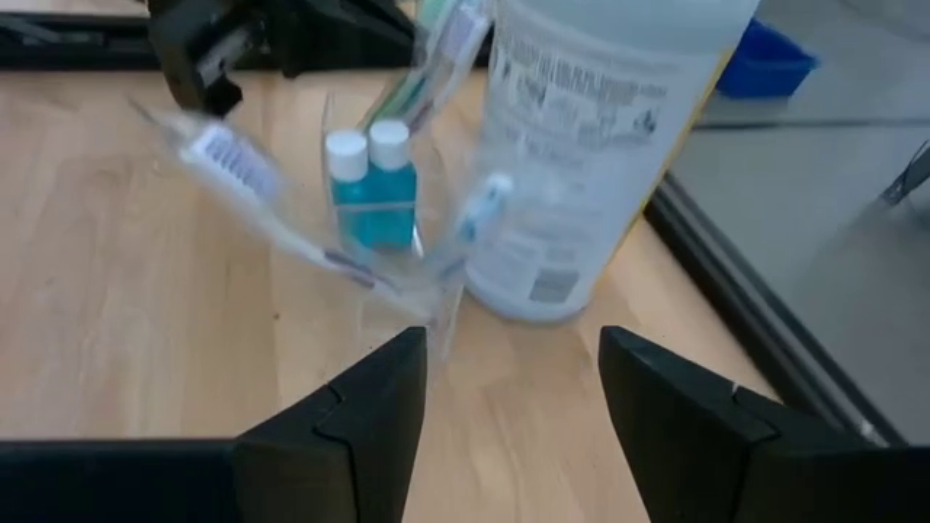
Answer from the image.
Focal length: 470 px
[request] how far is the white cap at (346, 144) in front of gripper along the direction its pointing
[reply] The white cap at (346, 144) is 16.6 cm ahead.
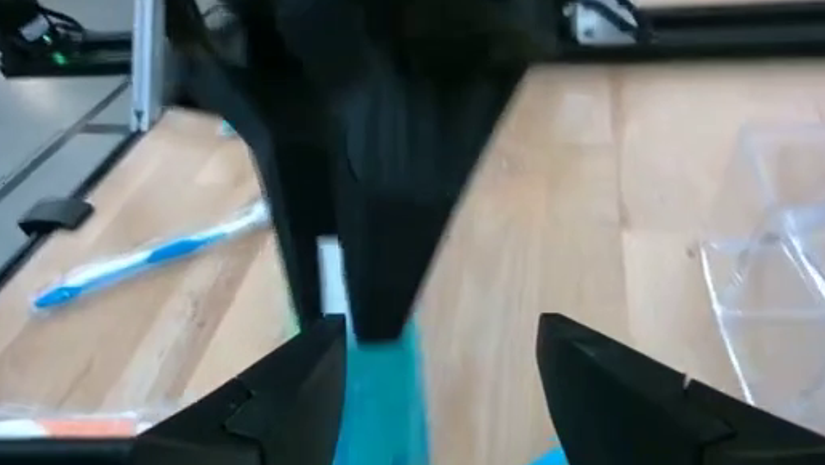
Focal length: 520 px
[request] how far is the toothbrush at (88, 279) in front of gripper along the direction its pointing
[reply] The toothbrush at (88, 279) is 22.6 cm ahead.
